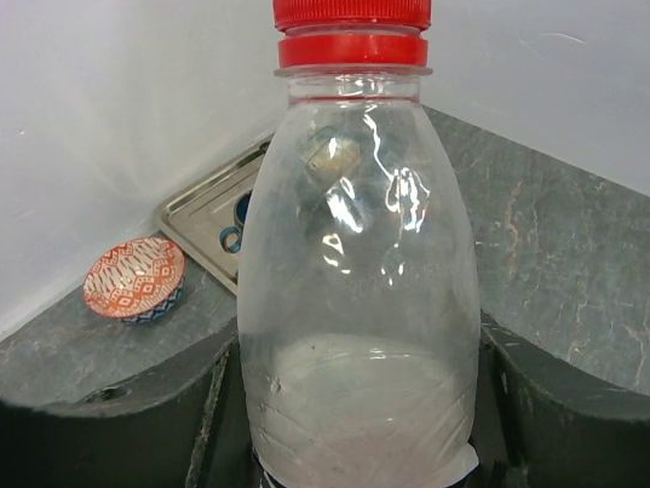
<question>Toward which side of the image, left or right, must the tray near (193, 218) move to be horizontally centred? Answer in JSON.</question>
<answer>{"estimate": "right"}</answer>
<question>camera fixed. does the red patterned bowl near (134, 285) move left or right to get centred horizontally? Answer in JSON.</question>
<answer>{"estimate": "right"}</answer>
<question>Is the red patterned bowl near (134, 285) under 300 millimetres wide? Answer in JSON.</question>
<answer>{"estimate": true}</answer>
